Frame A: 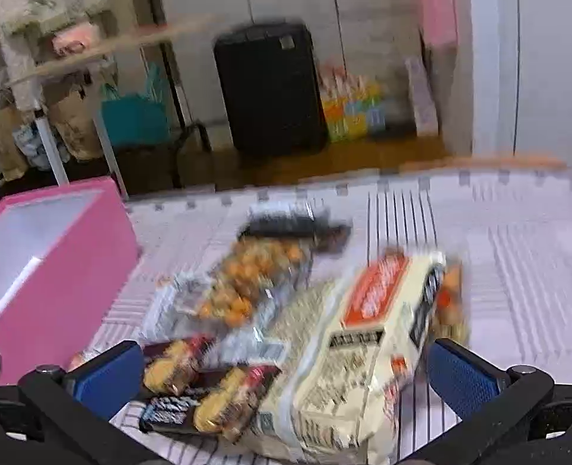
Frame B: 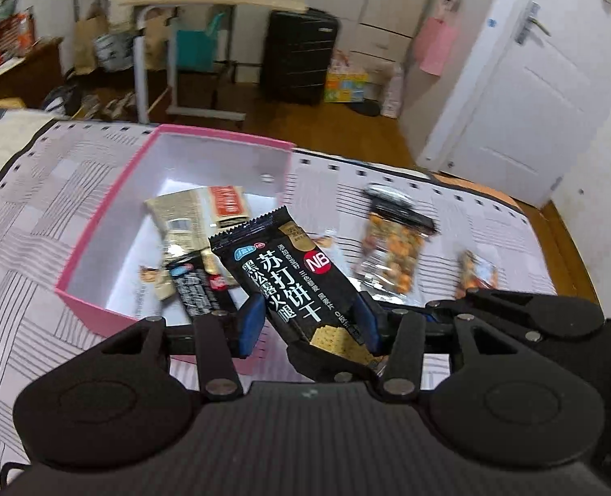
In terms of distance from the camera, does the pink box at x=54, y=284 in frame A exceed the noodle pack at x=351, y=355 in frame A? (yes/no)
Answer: Yes
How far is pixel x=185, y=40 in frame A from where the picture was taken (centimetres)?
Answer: Approx. 166.0 cm
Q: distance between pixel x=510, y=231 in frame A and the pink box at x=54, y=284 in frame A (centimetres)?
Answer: Approx. 46.5 cm
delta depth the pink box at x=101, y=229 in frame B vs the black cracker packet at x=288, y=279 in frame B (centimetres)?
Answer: Approx. 11.2 cm
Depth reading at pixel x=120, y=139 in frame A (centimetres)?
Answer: Approx. 155.2 cm
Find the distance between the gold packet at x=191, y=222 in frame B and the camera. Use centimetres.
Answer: Approx. 34.4 cm
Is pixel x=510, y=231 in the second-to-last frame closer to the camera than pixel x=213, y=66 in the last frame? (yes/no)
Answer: Yes
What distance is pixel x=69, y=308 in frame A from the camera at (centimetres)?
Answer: Approx. 38.7 cm
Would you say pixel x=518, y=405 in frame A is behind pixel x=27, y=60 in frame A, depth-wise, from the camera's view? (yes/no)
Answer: No
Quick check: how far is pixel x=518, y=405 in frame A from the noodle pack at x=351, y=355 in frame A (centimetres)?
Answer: Approx. 18.2 cm
